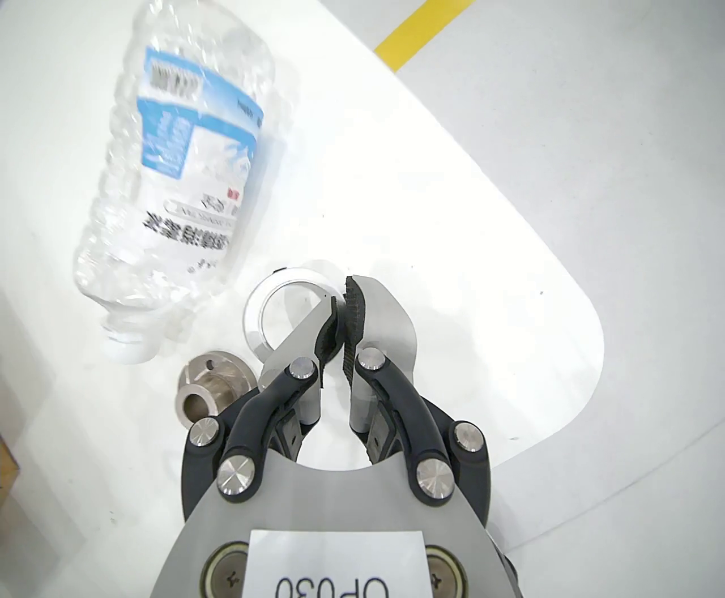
[request] In this photo, does the flanged metal bushing at pixel (x=210, y=390) lie less than 10 cm from the point the shot was taken from?
[reply] No
[request] Estimate the camera's range to the surface at (x=498, y=60). Measure in centimeters. Answer in a sentence.
[reply] The camera is 63 cm from the surface at (x=498, y=60).
[request] Compare the depth of the surface at (x=301, y=134) and the surface at (x=411, y=50); which is closer to the camera? Tell me briefly.
[reply] The surface at (x=301, y=134), I think.
